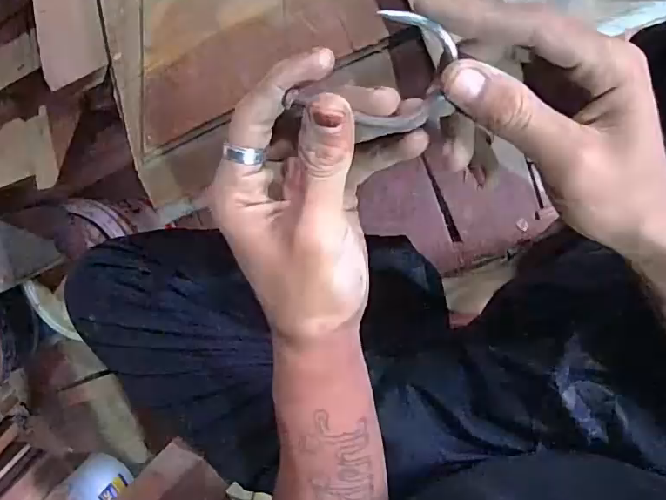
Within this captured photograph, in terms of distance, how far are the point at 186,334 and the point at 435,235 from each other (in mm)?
627

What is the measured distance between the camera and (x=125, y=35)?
1.090 ft

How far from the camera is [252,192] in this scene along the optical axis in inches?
9.45

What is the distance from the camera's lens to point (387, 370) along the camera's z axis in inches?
16.15

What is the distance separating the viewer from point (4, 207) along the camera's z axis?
0.80 meters

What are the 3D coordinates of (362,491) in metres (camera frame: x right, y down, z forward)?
(0.020, 0.159, 0.328)

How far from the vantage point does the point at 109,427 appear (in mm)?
1314

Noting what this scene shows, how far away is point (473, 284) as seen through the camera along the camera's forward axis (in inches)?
19.35

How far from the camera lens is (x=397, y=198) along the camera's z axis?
100.1 cm

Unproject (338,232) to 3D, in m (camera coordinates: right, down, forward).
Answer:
(0.002, -0.007, 0.233)

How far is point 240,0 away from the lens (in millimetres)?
299

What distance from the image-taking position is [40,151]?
576mm

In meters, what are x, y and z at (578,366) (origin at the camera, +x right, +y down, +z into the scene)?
(0.158, 0.078, 0.316)
